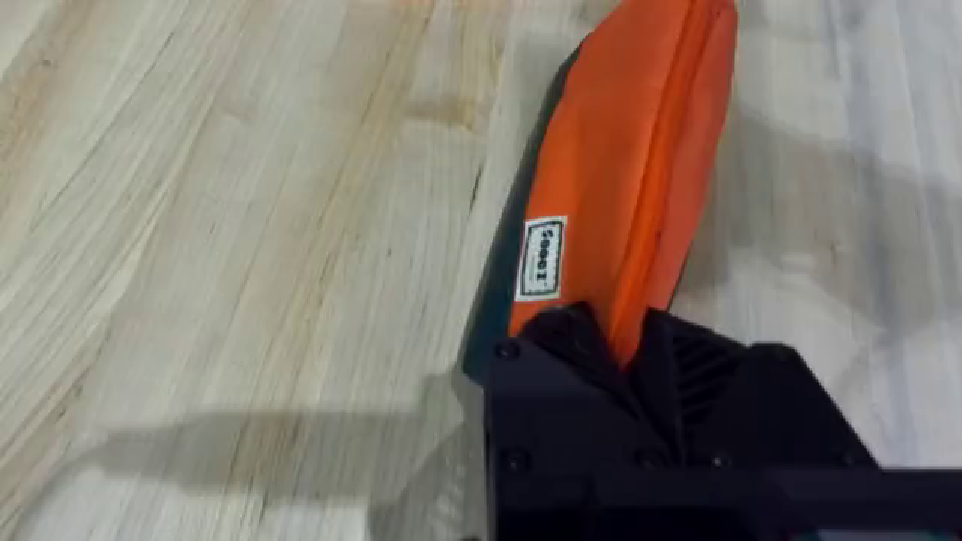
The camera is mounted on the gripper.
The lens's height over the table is 0.25m.
